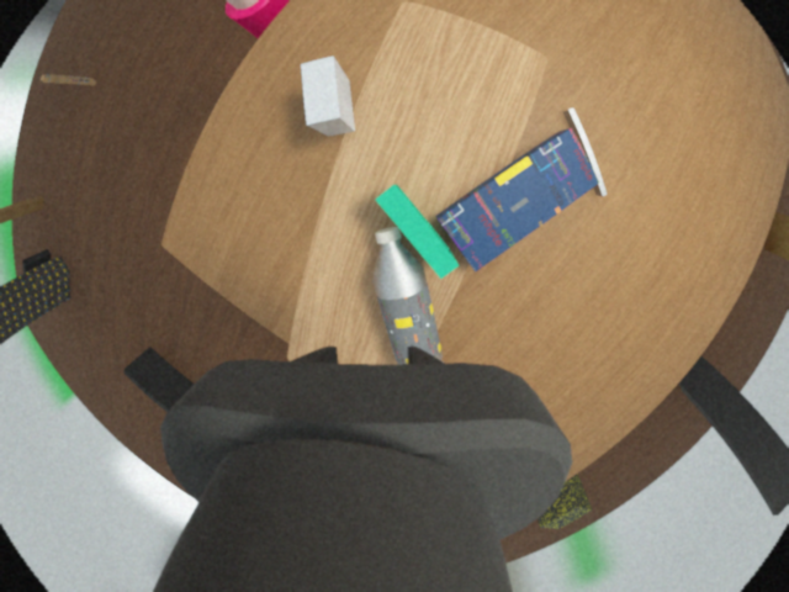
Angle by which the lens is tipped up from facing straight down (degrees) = 23°
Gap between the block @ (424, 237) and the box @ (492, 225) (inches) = 0.4 inches
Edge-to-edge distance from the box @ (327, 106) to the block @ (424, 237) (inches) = 3.6 inches
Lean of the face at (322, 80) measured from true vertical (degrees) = 90°
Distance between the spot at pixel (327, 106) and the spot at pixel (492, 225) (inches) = 9.3 inches
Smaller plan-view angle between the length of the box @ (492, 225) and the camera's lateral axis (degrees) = 38°
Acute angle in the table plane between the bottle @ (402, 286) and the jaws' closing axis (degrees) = 76°
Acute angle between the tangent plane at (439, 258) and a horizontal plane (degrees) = 0°
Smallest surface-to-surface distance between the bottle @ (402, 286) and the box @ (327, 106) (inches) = 5.4 inches
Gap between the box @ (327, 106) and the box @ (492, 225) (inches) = 6.1 inches
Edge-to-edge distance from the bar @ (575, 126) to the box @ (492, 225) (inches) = 0.4 inches
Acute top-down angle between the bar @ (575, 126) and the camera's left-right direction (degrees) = 60°
